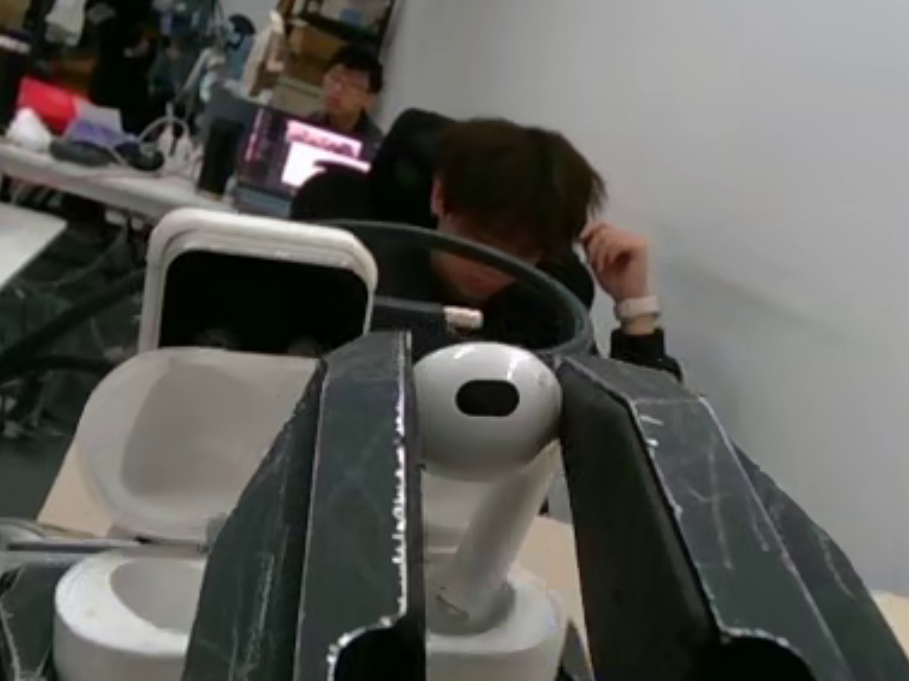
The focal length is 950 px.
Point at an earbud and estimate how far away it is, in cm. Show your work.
Pixel: (486, 398)
Endpoints: (482, 345), (497, 474)
Size in pixels = sqrt((497 - 482)**2 + (474 - 345)**2) = 130 px
Physical size ~ 1.4 cm
Distance from the camera = focal length * physical size / size in pixels = 950 * 1.4 / 130 = 10.2 cm
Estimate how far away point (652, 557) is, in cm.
6.7
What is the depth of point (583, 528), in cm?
8.8
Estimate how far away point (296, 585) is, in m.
0.062
